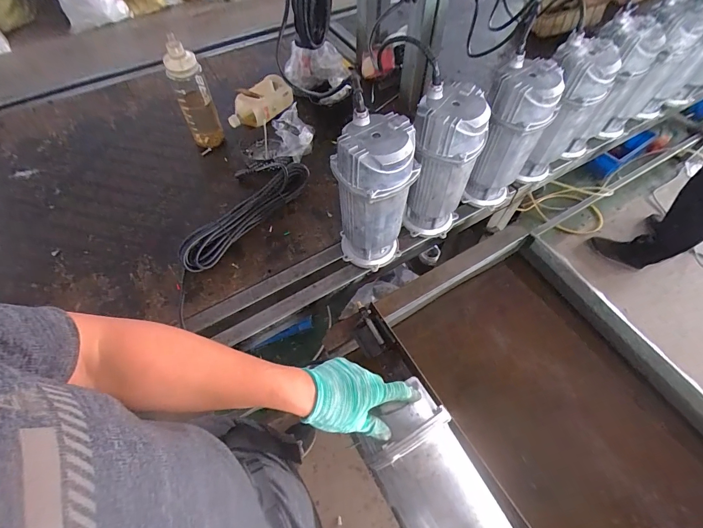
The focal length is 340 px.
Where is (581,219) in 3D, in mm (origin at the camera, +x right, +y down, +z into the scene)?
(1235, -239, 1817)

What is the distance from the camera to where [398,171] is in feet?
1.726

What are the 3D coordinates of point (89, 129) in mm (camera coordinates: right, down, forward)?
(-817, -417, 1056)

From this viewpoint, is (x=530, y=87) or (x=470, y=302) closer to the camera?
(x=530, y=87)

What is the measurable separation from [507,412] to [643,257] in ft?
4.811

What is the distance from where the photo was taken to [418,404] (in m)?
0.490

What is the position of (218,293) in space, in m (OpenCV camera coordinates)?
(-0.283, 0.061, 0.721)

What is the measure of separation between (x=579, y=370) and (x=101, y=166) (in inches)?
52.76

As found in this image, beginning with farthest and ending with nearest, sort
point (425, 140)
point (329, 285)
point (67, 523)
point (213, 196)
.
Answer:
1. point (213, 196)
2. point (329, 285)
3. point (425, 140)
4. point (67, 523)

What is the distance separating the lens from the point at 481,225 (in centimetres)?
93.0

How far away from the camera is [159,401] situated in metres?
0.361

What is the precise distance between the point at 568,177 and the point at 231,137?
1.846 metres

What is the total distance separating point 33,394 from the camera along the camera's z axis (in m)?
0.215

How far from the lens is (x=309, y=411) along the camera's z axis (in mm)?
407

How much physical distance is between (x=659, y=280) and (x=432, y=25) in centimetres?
167.2

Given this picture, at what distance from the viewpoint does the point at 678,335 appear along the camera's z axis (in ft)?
5.092

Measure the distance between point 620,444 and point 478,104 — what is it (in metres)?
0.723

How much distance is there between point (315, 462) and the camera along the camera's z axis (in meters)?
1.267

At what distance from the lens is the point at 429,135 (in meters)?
0.569

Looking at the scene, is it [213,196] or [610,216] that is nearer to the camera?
[213,196]

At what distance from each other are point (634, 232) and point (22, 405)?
2484 millimetres

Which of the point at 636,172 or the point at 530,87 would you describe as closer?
the point at 530,87

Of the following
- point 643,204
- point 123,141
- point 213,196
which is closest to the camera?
point 213,196
